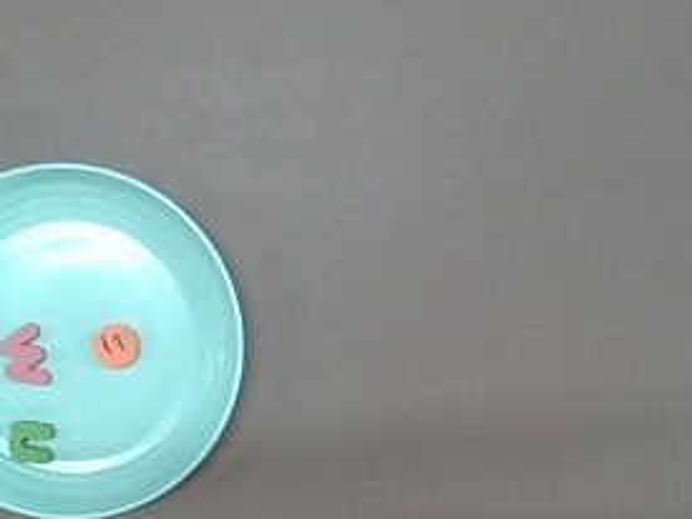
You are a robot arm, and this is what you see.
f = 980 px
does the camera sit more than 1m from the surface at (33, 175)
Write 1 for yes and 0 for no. 0
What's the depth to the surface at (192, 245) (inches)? 21.4
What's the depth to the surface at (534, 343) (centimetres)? 57.4
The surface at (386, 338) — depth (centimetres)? 56.9
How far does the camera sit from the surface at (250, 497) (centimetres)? 56.2
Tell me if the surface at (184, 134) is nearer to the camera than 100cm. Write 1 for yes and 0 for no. 1
